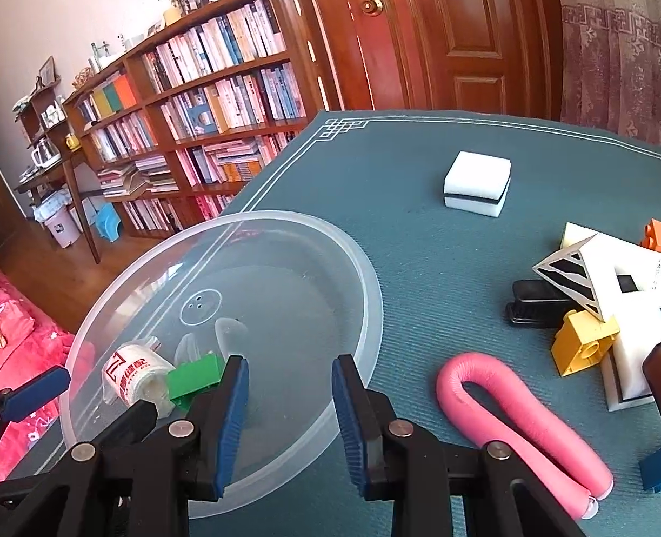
Q1. From the camera, how far is the pink foam tube at x=525, y=428? A rough figure will do.
A1. 12 centimeters

Q2. Camera-wise, the white sponge at x=478, y=184 or the surface at x=74, y=110, which is closer?
A2. the white sponge at x=478, y=184

Q3. Give me the depth of the surface at x=487, y=347. A rough figure will do.
A3. 17 centimeters

